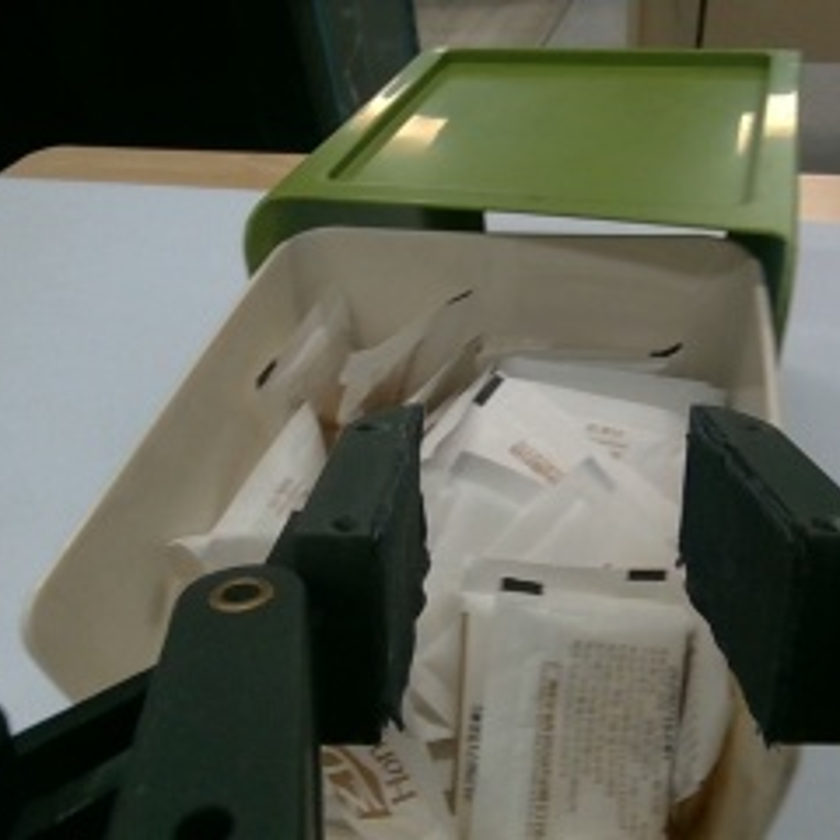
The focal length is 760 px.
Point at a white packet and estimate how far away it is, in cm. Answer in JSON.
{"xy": [582, 673], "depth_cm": 16.5}
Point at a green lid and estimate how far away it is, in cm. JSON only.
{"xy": [624, 134], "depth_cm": 22.5}
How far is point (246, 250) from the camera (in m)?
0.207
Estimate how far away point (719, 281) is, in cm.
20.1
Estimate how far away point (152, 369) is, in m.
0.376
